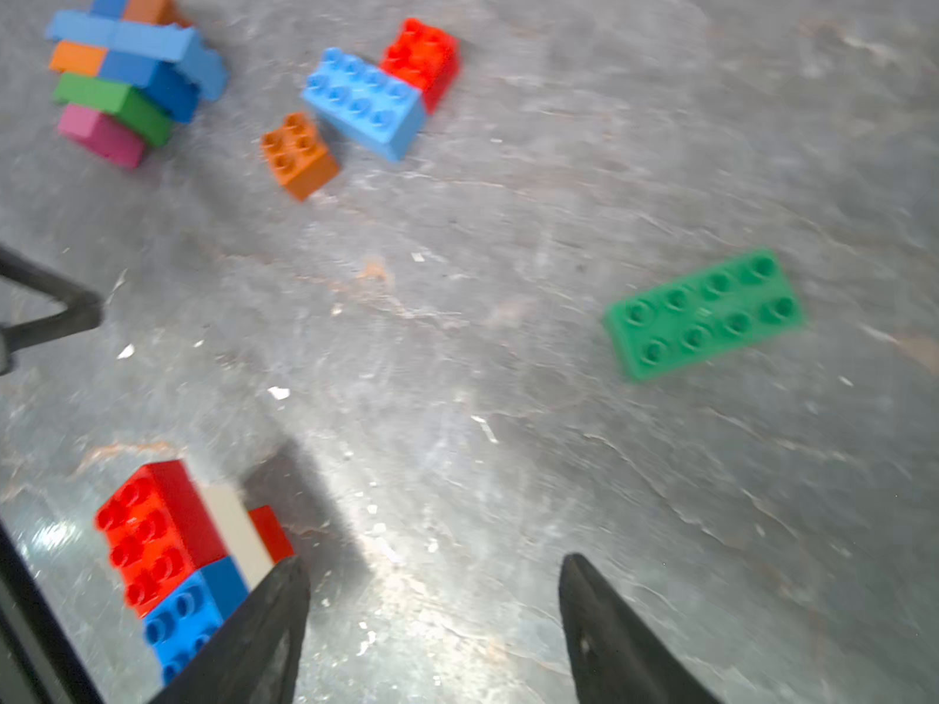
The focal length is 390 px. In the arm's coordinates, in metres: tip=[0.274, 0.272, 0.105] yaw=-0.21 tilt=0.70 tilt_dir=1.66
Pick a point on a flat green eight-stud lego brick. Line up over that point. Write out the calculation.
Flat green eight-stud lego brick: pixel (702, 315)
Going straight down, the gripper lands at: (481, 507)
Error right in the picture ≈ 0.092 m
Error up in the picture ≈ 0.076 m
Picture right, in the arm's axes = (cos(yaw), sin(yaw)) = (cos(-0.21), sin(-0.21)) = (0.978, -0.208)
Picture up, in the arm's axes = (-sin(yaw), cos(yaw)) = (0.208, 0.978)
Move = error right × picture right + error up × picture up = 0.092 × (0.978, -0.208) + 0.076 × (0.208, 0.978) = (0.106, 0.055) m
Goal = tip + move = (0.274, 0.272) + (0.106, 0.055) = (0.380, 0.327) m
Length of the move = √(0.106² + 0.055²) = 0.119 m
Already lined up (within 0.02 m)? 0.119 ≥ 0.02, so no
